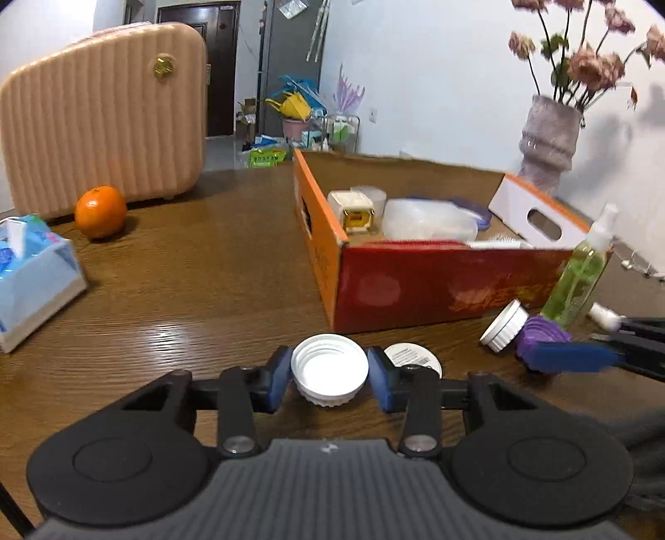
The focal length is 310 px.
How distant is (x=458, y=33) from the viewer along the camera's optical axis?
918 mm

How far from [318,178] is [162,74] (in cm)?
23.6

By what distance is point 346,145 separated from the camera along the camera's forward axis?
196.8 cm

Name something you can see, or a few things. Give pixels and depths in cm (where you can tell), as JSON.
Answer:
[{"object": "purple lid", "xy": [540, 332], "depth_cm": 20.0}, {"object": "white ribbed lid", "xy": [504, 326], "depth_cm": 18.8}, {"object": "beige suitcase", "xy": [104, 121], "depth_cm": 26.1}, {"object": "white screw lid", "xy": [329, 368], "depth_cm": 14.8}, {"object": "tissue box", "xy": [29, 270]}, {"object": "green spray bottle", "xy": [582, 274], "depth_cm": 19.2}]

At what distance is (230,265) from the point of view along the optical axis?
0.872ft

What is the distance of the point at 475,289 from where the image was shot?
0.699 feet

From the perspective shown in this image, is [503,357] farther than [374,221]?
No

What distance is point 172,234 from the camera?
0.301m

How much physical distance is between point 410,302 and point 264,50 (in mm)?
2955

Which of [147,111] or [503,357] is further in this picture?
[147,111]

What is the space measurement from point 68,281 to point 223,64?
460.9 cm

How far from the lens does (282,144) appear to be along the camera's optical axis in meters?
2.592

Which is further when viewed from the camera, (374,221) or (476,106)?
(476,106)

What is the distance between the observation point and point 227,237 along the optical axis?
304mm

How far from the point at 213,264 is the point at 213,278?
0.021 metres

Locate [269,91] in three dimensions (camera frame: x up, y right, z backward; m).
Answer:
(1.711, -0.569, -2.473)

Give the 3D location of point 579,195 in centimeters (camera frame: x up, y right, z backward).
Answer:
(22.3, 68.2, -63.1)

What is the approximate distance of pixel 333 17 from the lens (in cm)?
202.6
